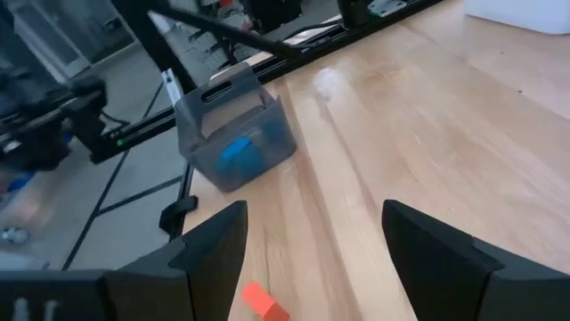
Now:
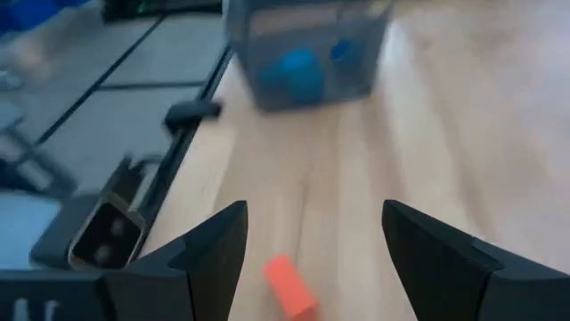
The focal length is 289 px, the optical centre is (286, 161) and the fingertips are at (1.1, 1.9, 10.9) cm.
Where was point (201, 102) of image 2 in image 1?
[183, 200]
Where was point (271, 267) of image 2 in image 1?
[247, 288]
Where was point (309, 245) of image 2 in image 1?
[274, 271]
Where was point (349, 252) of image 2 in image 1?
[301, 267]
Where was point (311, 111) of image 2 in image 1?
[258, 177]
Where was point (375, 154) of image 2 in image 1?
[306, 191]
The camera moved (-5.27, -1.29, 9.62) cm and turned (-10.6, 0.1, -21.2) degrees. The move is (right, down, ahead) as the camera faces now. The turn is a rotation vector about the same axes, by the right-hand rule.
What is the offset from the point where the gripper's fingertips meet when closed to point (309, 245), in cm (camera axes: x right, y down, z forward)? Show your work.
Match in image 1: (274, 271)
Lens distortion: small
Without the rotation = (274, 271) rotated by (10.6, -0.1, 21.2) degrees = (246, 203)
Disparity in x = 246 − 309 = -63 px
Pixels from centre = 246 − 286 = -40 px
Depth = (focal length × move right − pixels from centre × move ahead) ÷ disparity = (289 × (-5.27) − (-40) × 9.62) ÷ (-63) = (-1523.03 − (-384.8)) ÷ (-63) = -1138.23 ÷ (-63) = 18.1 cm
Right of the camera = (x − centre x) × depth ÷ focal length = (309 − 286) × 18.1 ÷ 289 = 1.4 cm
Down from the camera = (y − centre y) × depth ÷ focal length = (245 − 161) × 18.1 ÷ 289 = 5.3 cm
From the fingertips = (right, down, depth) − fingertips = (1.4, 5.3, 18.1) − (1.1, 1.9, 10.9) = (0.3, 3.4, 7.2) cm
Between the fingers? no
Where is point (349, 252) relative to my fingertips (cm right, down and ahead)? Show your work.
Match in image 1: (301, 267)
Lens distortion: small
Without the rotation = (301, 267) rotated by (10.6, -0.1, 21.2) degrees = (272, 209)
Disparity in x = 272 − 349 = -77 px
Pixels from centre = 272 − 286 = -14 px
Depth = (focal length × move right − pixels from centre × move ahead) ÷ disparity = (289 × (-5.27) − (-14) × 9.62) ÷ (-77) = (-1523.03 − (-134.68)) ÷ (-77) = -1388.35 ÷ (-77) = 18.0 cm
Right of the camera = (x − centre x) × depth ÷ focal length = (349 − 286) × 18.0 ÷ 289 = 3.9 cm
Down from the camera = (y − centre y) × depth ÷ focal length = (252 − 161) × 18.0 ÷ 289 = 5.7 cm
From the fingertips = (right, down, depth) − fingertips = (3.9, 5.7, 18.0) − (1.1, 1.9, 10.9) = (2.8, 3.8, 7.1) cm
Between the fingers? no
